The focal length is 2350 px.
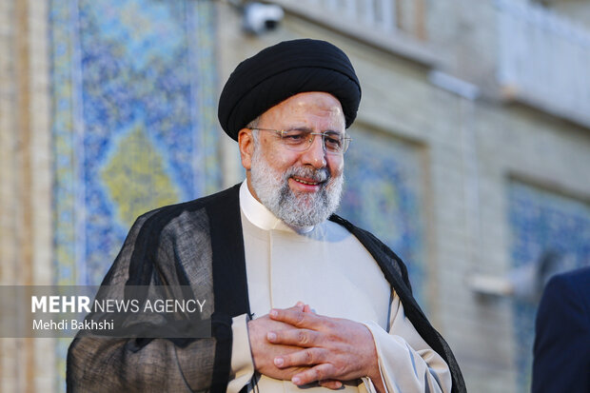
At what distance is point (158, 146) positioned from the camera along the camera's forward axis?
14.5 meters

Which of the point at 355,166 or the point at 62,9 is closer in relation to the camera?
the point at 62,9

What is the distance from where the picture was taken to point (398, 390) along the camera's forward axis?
6.18 metres

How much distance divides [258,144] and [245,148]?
0.15 m

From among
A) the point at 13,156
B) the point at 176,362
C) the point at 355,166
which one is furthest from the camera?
the point at 355,166

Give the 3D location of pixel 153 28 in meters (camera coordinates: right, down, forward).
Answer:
(-0.89, -1.06, 14.77)

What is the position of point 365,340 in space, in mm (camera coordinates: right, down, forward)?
(185, 375, 6140)

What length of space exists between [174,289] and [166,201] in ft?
27.1

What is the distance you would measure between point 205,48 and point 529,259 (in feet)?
17.9

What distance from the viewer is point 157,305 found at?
6056mm

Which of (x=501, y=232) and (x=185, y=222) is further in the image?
(x=501, y=232)

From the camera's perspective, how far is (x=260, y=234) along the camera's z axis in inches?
267

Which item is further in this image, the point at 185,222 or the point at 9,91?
the point at 9,91

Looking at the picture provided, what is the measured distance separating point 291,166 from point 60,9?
24.5ft

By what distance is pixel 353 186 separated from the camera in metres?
17.0

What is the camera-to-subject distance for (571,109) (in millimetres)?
21002

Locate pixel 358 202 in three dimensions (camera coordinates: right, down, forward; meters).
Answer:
(0.46, 0.04, 17.07)

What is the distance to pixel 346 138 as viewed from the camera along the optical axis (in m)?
6.89

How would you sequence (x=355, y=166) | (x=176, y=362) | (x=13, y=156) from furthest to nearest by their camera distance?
(x=355, y=166), (x=13, y=156), (x=176, y=362)

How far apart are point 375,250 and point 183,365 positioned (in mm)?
1263

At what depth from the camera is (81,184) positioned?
13460 mm

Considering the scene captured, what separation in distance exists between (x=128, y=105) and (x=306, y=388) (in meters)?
8.32

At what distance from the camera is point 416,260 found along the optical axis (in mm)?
18036
